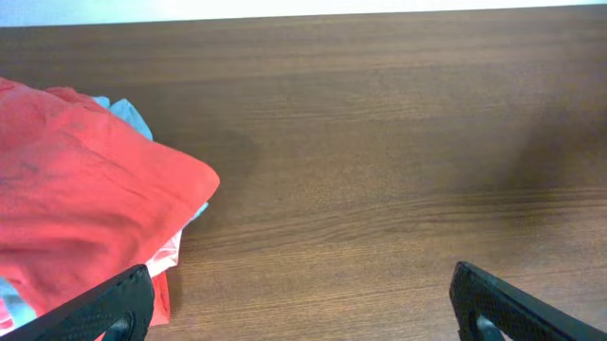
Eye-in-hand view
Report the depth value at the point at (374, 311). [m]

Depth: 0.325 m.

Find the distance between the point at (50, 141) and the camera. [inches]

It's roughly 10.8 in from the lens.

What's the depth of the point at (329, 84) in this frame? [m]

Looks like 0.481 m.

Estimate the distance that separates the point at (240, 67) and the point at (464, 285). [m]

Estimated: 0.472 m.

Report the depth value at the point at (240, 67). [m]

0.490 m, roughly.

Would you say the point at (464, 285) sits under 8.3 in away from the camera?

Yes.

